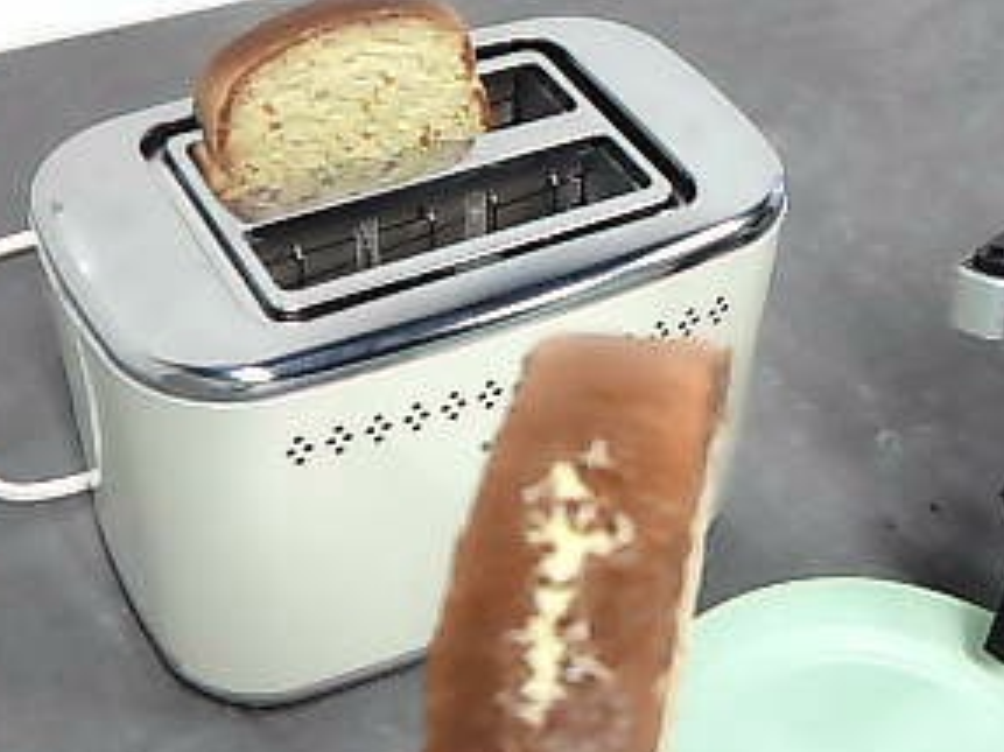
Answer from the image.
**Question:** Would you be wrong to say the toaster is in neither the centre nor the left of the picture?
**Answer:** yes

**Question:** For a narrow frame that holds only half the photo, left or right, which half should go in so the toaster is excluded?
**Answer:** right

